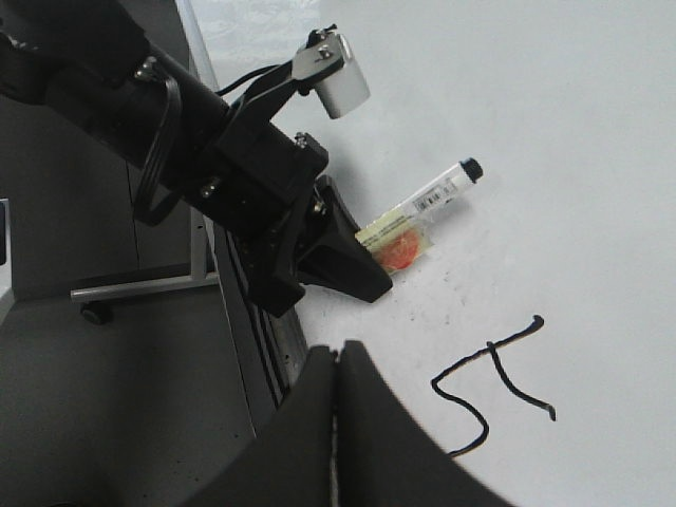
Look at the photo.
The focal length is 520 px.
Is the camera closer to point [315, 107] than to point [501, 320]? no
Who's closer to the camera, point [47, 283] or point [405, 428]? point [405, 428]
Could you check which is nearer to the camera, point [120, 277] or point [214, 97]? point [214, 97]
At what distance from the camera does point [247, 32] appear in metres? 0.55 m
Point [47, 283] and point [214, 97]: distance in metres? 1.23 m
